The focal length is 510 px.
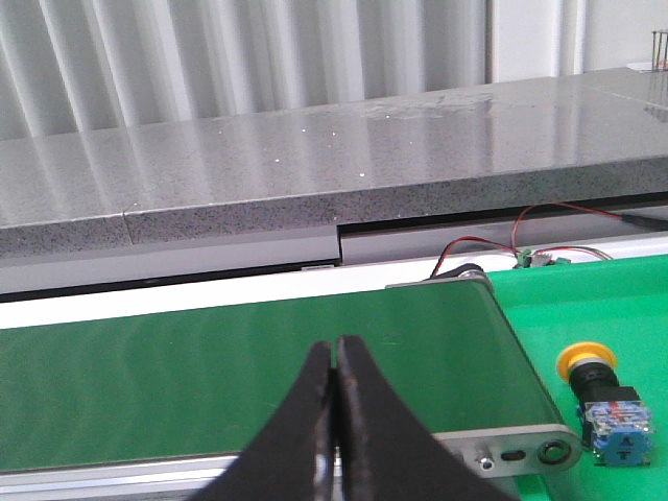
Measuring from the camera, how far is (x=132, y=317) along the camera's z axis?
0.407 meters

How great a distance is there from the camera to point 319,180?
0.595 metres

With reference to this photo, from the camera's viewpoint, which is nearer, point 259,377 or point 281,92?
point 259,377

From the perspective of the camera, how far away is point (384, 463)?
0.222ft

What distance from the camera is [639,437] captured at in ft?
0.985

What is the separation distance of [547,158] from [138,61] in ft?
2.565

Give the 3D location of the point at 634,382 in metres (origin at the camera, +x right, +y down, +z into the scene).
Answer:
(0.219, 0.104, 0.375)

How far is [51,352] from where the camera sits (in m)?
0.377

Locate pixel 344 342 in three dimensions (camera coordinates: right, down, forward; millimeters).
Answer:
(3, 23, 112)

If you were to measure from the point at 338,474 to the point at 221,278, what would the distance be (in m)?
0.532

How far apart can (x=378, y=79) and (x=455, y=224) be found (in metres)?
0.543

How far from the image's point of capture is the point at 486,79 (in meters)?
1.059

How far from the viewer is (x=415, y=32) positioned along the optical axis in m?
0.992

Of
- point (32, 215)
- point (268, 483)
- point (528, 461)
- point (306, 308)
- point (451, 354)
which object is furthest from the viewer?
point (32, 215)

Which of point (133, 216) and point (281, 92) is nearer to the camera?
point (133, 216)

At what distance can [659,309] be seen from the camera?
44.1 cm

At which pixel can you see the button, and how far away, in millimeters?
(609, 402), 319 millimeters

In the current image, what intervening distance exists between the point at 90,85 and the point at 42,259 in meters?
0.550

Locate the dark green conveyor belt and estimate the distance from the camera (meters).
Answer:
(251, 376), 0.324 meters
